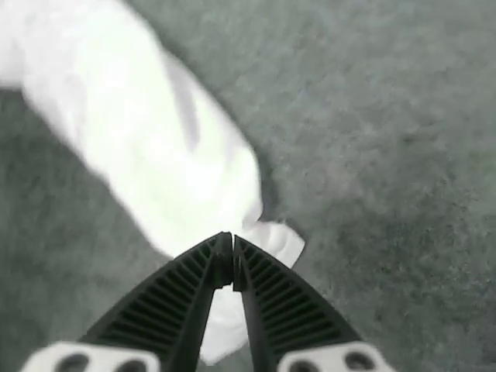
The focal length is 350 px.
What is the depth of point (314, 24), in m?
0.293
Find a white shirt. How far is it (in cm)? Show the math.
Pixel: (156, 148)
Opposite edges: (100, 177), (198, 82)
Apparent size = sqrt((198 - 100)^2 + (177 - 82)^2) = 136 px
Actual size: about 9.8 cm
Depth = focal length * actual size / apparent size = 350 * 9.8 / 136 = 25.2 cm
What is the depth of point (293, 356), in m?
0.072
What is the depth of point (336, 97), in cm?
27.8
